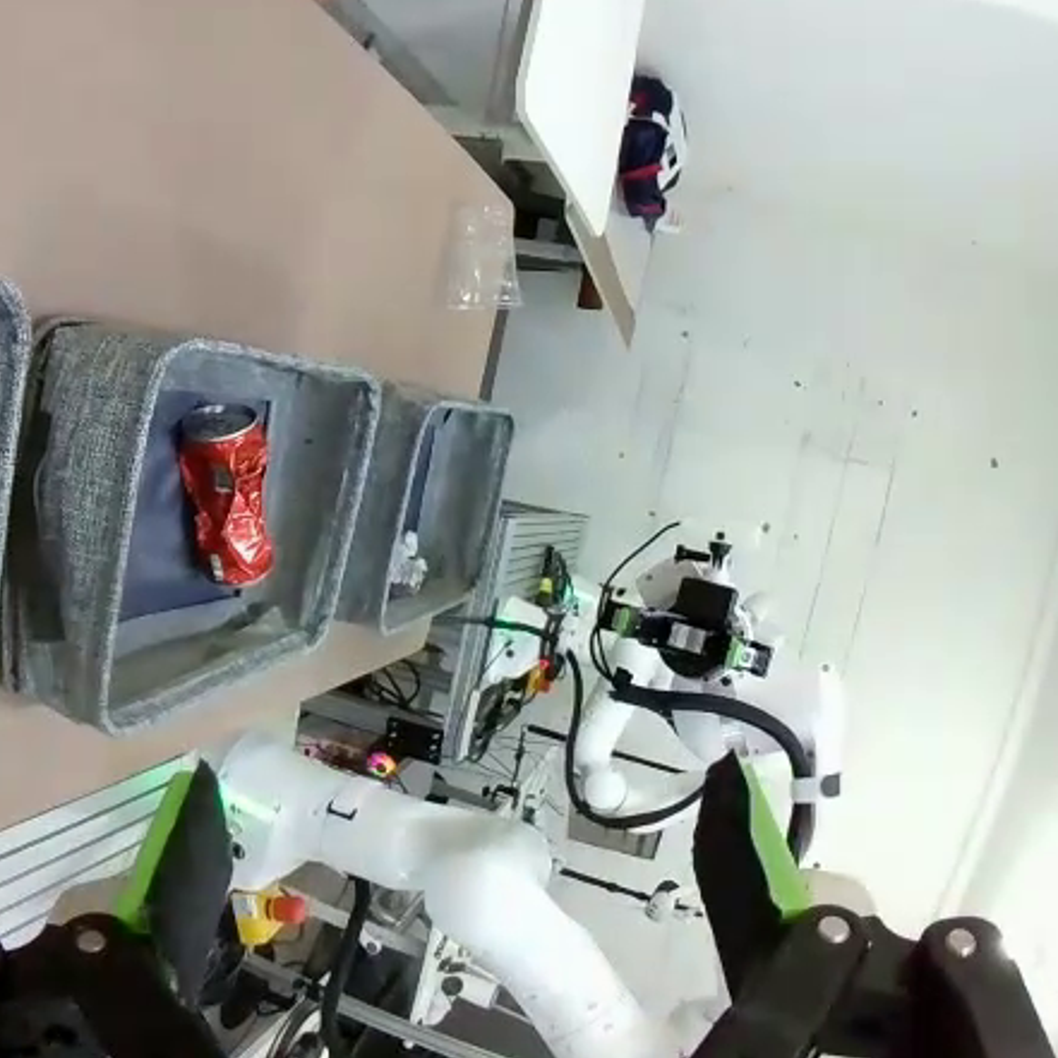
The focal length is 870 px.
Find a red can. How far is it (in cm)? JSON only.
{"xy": [221, 437], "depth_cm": 54.3}
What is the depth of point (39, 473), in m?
0.416
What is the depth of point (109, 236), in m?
0.461
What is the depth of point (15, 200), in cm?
39.0
